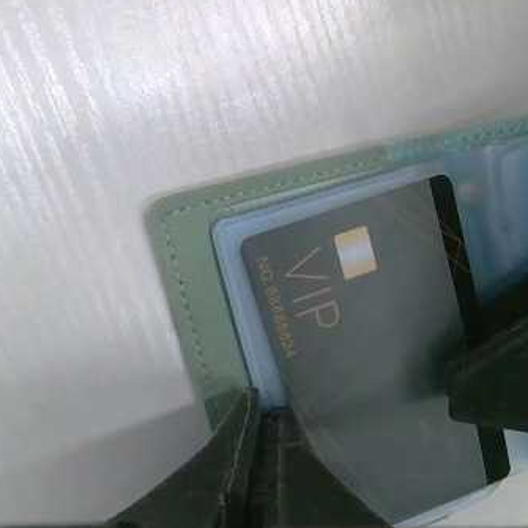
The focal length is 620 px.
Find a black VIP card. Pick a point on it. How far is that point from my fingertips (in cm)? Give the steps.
Where the fingertips would meet: at (270, 421), depth ≈ 14.9 cm
Black VIP card: at (353, 284), depth ≈ 15.0 cm
Ahead = object depth − fingertip depth = 15.0 − 14.9 = 0.1 cm
Right of the fingertips ≈ 2.0 cm
Down from the fingertips ≈ -3.3 cm
Distance = √(ahead² + right² + down²) = √(0.1² + 2.0² + (-3.3)²) = 3.9 cm
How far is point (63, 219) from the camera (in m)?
0.129
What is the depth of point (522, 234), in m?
0.163
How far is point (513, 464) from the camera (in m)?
0.178
